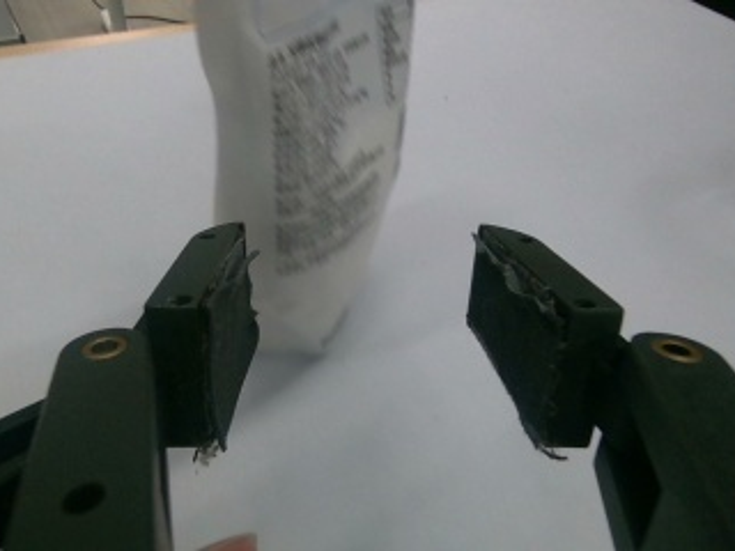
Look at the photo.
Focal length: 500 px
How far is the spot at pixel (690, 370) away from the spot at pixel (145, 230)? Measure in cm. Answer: 19.8 cm
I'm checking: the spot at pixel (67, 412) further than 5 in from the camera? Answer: No
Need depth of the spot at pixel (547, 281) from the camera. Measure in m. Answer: 0.087 m
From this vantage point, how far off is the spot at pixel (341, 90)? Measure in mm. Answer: 120 mm
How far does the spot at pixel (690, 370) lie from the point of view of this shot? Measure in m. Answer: 0.072 m
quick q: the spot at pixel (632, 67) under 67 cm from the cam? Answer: Yes
